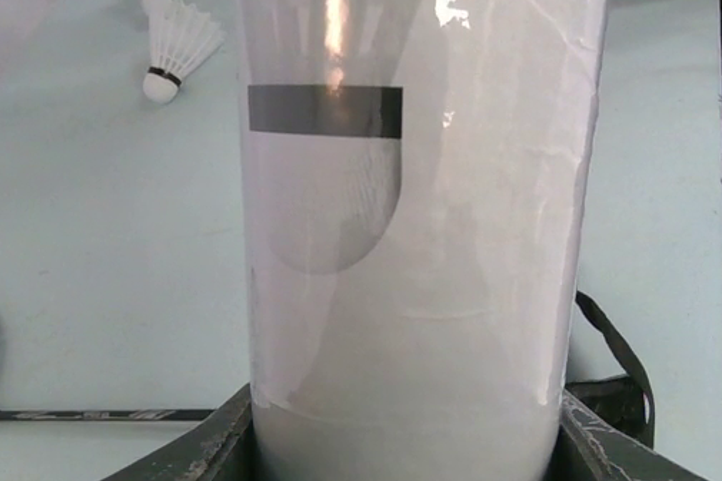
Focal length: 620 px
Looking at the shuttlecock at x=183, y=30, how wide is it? 4.7 cm
